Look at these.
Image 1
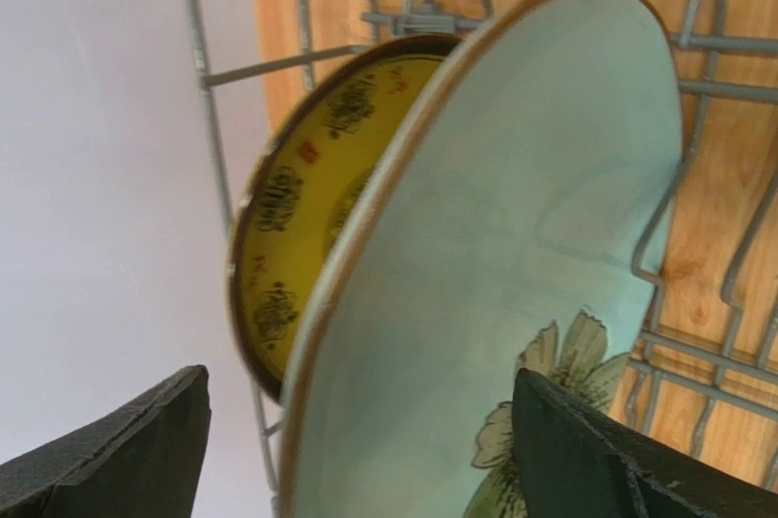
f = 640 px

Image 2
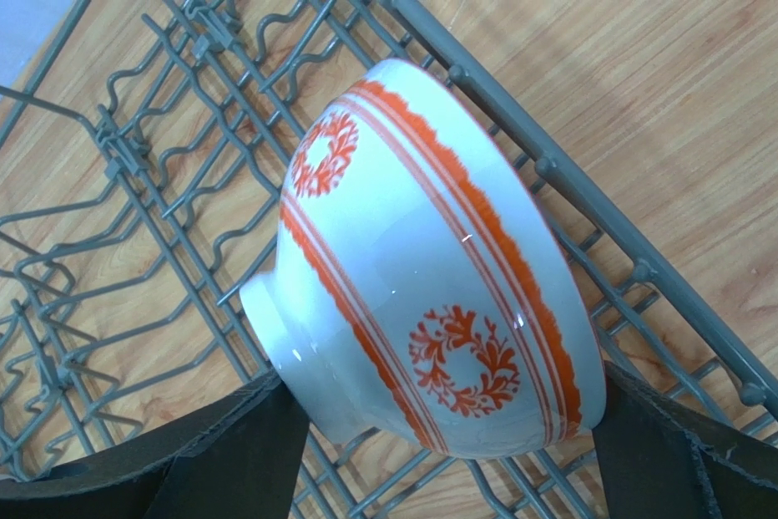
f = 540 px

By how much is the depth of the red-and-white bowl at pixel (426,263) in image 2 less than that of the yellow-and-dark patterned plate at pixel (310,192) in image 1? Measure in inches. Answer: 5.1 inches.
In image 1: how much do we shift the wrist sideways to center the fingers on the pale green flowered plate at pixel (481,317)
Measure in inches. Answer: Right: 1.3 inches.
